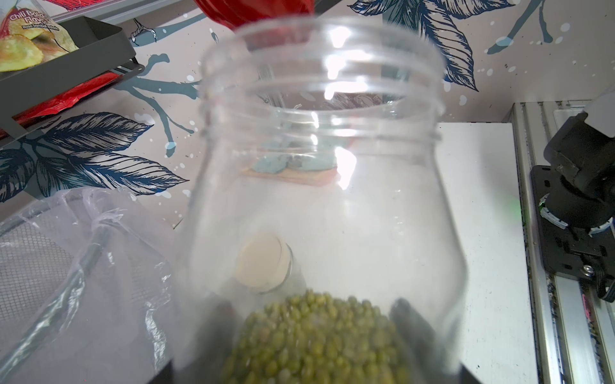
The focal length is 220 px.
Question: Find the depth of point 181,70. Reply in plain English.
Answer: Maybe 58.7 cm.

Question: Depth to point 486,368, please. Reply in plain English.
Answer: Around 25.2 cm.

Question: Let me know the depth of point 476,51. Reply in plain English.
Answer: 49.8 cm or so.

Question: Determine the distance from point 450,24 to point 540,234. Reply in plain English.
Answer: About 44.1 cm, straight-line.

